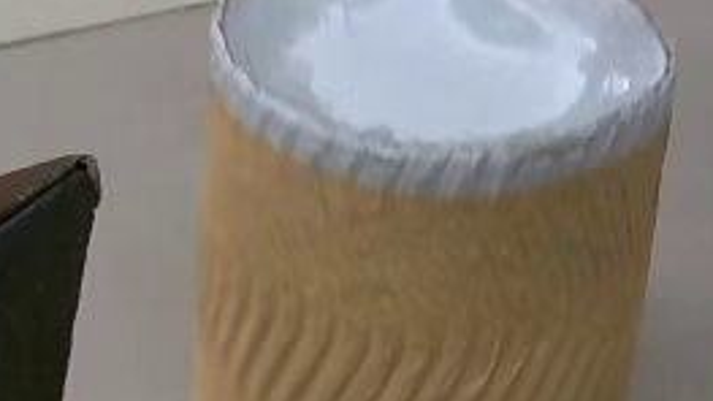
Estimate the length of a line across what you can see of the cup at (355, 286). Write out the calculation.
Real span ~ 5.6 cm
Endpoints: (201, 278), (642, 302)
Span in pixels = sqrt((642 - 201)**2 + (302 - 278)**2) = 442 px
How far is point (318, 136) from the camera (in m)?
0.111
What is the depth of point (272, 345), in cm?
12.7
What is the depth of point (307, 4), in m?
0.127
